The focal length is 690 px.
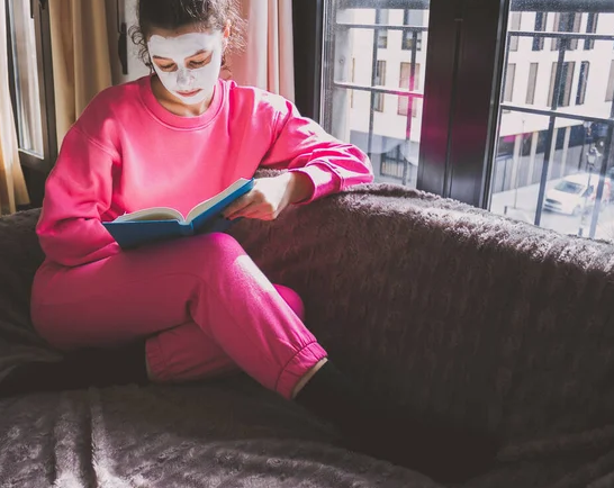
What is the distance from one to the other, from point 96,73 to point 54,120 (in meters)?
0.48

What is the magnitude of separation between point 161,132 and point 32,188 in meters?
2.06

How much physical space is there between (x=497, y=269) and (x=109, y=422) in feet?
2.44

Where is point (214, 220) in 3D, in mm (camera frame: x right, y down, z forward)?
(-185, -46, 1369)

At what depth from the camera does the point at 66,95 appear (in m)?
2.78

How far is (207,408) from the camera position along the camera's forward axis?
1300mm

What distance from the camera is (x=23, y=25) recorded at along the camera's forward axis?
11.0 ft

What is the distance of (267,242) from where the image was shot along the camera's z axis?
1.59 meters

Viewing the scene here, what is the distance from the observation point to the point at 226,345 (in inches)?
49.6

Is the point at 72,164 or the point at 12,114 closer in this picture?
the point at 72,164

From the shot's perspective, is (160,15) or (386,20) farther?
(386,20)

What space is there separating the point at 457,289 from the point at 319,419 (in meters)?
0.36

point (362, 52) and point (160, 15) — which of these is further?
point (362, 52)

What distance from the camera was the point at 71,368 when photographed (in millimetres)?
1352

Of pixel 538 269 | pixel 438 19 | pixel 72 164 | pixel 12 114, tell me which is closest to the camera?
pixel 538 269

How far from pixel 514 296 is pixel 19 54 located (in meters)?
3.04

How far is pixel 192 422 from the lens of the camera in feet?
4.09

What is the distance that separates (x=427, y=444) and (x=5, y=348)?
2.92 ft

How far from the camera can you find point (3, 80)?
3.01 m

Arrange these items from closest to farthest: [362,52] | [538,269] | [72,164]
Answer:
1. [538,269]
2. [72,164]
3. [362,52]

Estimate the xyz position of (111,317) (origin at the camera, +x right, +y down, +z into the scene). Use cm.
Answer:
(-38, 14, 134)

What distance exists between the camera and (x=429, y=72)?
1717 mm

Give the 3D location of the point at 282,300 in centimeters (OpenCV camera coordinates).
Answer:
(-4, 10, 126)
